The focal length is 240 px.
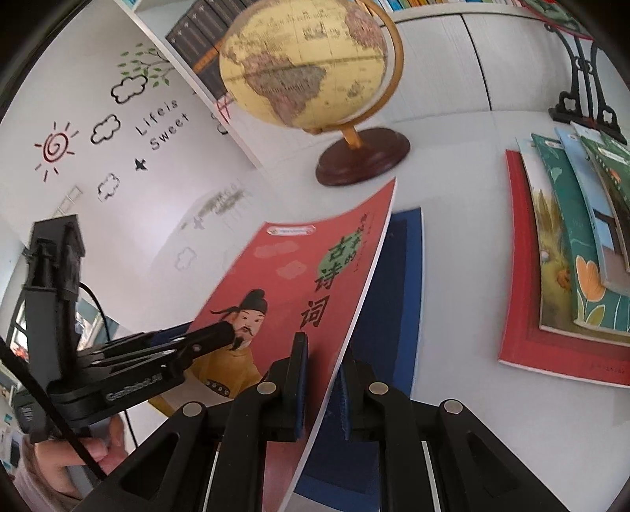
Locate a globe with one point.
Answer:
[307, 63]

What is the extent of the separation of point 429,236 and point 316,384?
0.472 ft

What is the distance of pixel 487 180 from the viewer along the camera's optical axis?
0.18 m

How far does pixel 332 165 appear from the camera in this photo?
289mm

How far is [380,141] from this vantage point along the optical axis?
0.27m

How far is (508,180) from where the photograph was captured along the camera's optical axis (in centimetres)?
16.3

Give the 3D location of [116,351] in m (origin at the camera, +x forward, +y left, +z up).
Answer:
(0.131, 0.153, -0.054)

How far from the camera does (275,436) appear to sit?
65 mm

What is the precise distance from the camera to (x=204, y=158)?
147.9 cm

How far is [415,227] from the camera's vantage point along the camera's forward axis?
17.8 centimetres

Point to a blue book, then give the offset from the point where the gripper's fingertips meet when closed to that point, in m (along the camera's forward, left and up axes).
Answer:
(390, 299), offset (0.027, -0.047, 0.023)

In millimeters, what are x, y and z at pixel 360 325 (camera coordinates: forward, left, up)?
(156, -28, -30)

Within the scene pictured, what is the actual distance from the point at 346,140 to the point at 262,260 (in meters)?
0.20

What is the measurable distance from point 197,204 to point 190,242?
22.6cm

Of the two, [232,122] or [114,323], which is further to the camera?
[114,323]

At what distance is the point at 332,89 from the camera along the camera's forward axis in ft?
0.55

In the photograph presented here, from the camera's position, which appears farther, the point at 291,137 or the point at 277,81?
the point at 291,137

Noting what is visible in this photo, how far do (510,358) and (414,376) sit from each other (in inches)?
2.31

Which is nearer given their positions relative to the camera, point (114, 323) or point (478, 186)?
point (478, 186)
